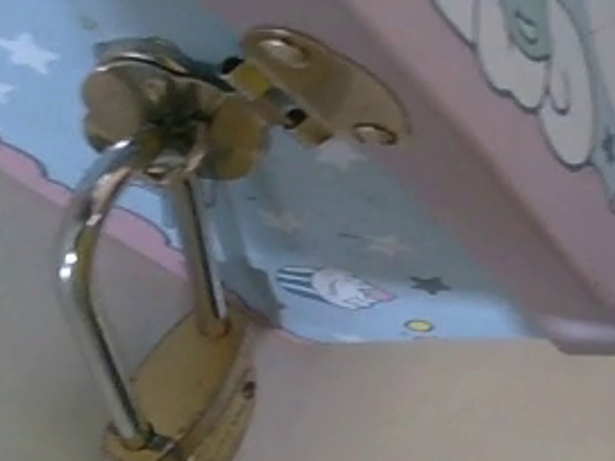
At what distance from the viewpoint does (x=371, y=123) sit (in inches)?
3.83

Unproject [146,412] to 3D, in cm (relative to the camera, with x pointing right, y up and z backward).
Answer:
(-2.3, -2.6, -12.9)

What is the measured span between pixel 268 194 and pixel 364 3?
0.043 meters

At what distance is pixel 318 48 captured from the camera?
8.7 cm

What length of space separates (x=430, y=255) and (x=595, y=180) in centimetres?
2.6

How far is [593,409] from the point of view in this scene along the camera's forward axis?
31.1cm

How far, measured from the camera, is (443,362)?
9.01 inches

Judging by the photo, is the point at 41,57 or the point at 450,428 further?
the point at 450,428

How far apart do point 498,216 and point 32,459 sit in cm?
7.7

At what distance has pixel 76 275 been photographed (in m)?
0.100

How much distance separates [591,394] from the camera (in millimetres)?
310

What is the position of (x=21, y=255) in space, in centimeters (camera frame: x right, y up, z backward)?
(-4.2, -0.4, -13.5)

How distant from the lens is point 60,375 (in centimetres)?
13.8

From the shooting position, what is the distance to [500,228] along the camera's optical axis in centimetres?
11.2

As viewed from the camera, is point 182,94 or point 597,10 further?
point 597,10

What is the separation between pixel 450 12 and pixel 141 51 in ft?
0.106

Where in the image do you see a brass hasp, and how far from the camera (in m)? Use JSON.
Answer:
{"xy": [296, 89], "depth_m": 0.094}

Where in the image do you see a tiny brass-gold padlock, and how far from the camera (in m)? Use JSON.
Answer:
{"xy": [184, 439], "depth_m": 0.129}

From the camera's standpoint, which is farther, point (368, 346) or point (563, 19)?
point (368, 346)
